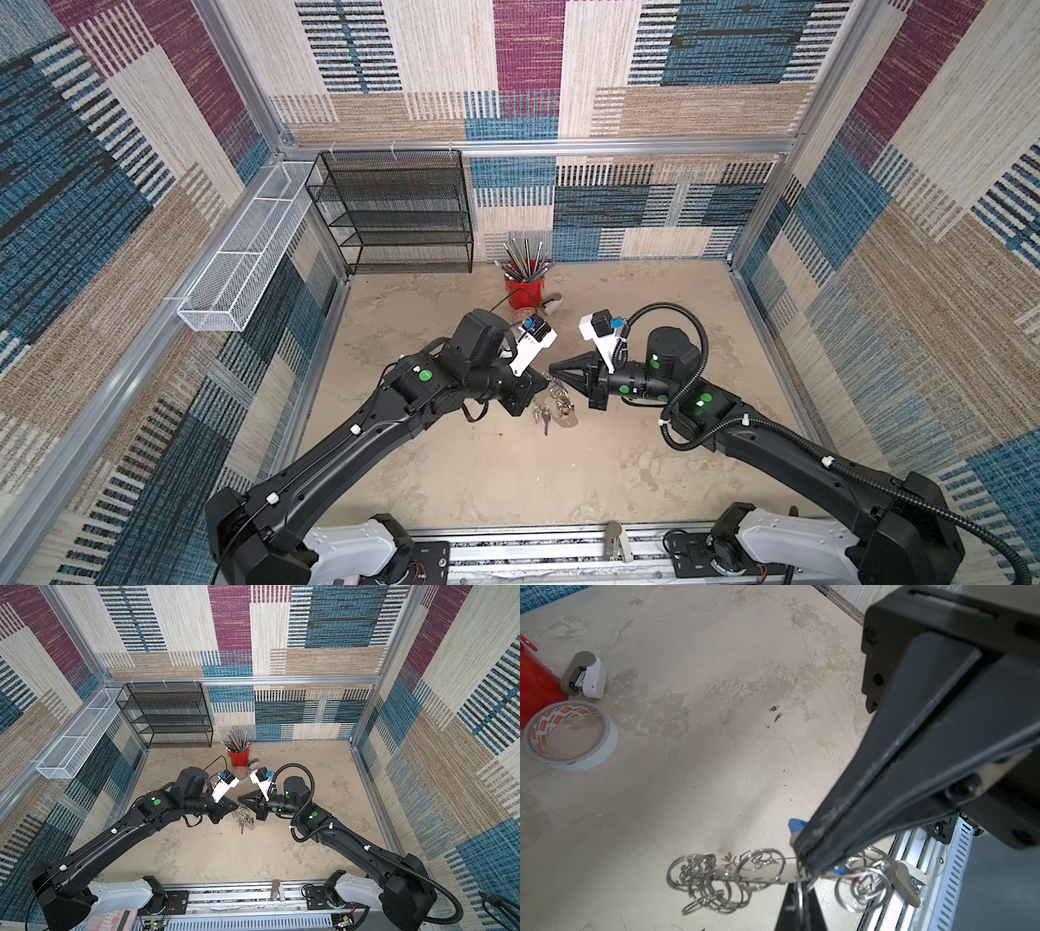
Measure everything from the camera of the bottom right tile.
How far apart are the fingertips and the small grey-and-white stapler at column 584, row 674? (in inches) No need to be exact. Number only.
17
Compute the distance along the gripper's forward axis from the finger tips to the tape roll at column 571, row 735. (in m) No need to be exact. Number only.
0.24
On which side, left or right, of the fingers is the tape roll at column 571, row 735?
left
